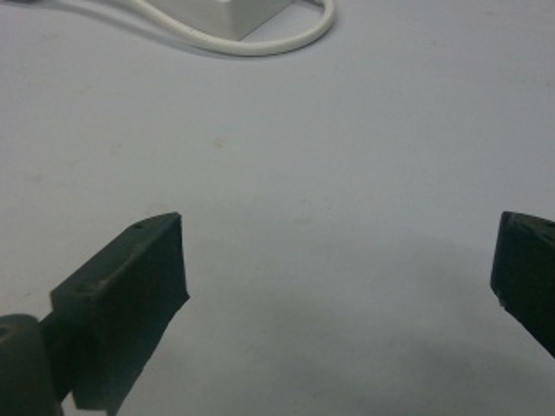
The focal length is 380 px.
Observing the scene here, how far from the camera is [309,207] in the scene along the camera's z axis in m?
0.146

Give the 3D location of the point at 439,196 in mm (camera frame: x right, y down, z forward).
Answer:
(64, -4, 143)

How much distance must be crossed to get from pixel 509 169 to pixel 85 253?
16.9 centimetres

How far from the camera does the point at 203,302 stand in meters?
0.127

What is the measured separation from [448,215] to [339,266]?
4.7 centimetres

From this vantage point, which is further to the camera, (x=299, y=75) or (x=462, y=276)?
(x=299, y=75)

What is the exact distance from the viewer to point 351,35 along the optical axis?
0.216 metres

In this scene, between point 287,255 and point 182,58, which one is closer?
point 287,255

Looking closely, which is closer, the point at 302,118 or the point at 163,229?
the point at 163,229

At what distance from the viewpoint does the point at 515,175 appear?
0.146 metres

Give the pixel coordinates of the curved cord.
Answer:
(283, 44)

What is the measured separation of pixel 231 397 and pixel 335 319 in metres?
0.038

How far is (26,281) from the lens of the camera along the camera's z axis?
13.9 cm

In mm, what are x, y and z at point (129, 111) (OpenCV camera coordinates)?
(-73, -48, 192)

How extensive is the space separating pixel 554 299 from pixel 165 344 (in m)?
0.105

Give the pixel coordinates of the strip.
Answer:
(252, 14)

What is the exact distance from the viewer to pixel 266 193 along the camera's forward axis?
0.153m

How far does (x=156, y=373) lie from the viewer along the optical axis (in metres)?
0.115

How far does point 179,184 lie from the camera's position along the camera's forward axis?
0.525 feet
